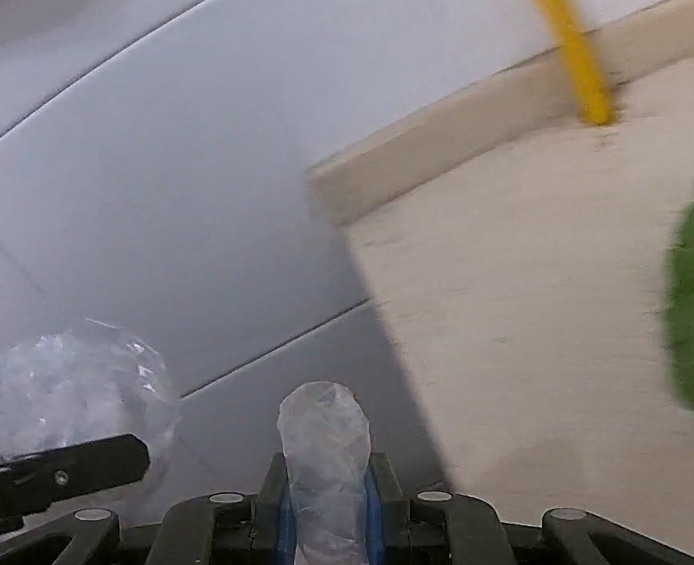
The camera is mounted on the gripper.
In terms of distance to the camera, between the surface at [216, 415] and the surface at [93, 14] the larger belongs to the surface at [216, 415].
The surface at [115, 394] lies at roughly 0.224m from the camera.
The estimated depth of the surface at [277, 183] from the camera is 0.398m.
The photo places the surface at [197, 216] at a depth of 0.398m.
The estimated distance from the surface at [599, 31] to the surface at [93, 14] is 0.326m.
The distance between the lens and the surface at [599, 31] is 0.377m.
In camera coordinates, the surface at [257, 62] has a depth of 0.354m.
